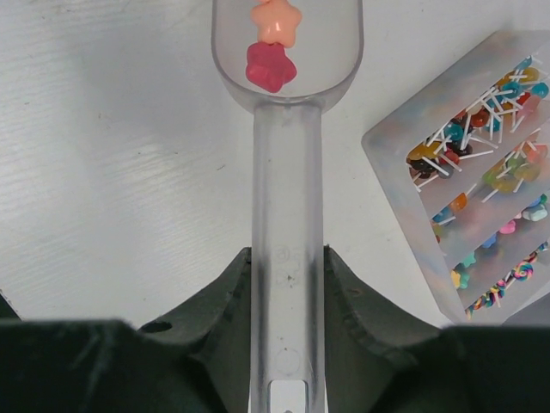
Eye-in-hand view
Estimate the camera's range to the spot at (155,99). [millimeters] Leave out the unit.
244

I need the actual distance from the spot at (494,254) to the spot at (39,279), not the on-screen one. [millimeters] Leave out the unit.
433

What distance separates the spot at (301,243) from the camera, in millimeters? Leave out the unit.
121

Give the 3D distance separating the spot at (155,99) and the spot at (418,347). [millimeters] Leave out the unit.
241

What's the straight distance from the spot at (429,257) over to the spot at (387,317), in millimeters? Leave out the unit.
308

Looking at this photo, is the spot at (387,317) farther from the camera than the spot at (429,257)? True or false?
false

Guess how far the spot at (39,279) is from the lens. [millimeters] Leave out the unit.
262

